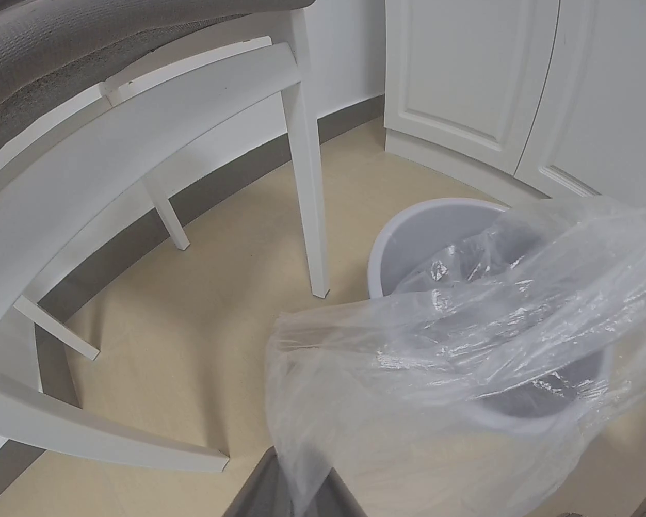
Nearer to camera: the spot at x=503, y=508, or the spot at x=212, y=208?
the spot at x=503, y=508

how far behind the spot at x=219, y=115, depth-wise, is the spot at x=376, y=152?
around 70.9cm

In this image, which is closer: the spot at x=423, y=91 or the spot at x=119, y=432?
the spot at x=119, y=432

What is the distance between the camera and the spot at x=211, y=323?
around 46.1cm

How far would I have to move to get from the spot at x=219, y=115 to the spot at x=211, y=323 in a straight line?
around 39.4cm

